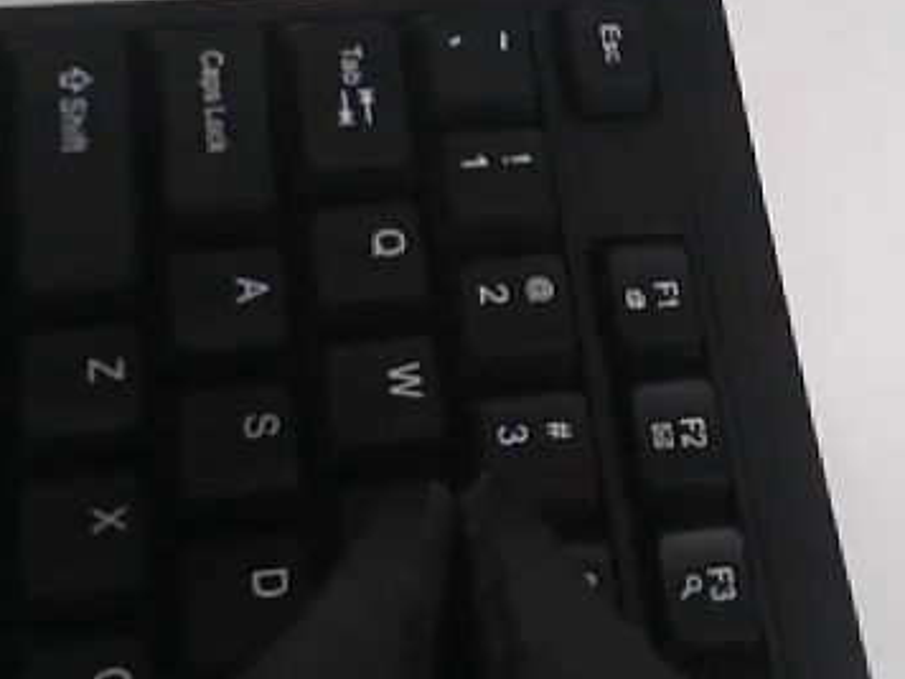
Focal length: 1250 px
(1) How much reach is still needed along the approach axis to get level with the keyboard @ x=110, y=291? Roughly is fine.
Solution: about 5 cm
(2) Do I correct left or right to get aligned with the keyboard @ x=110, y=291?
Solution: left
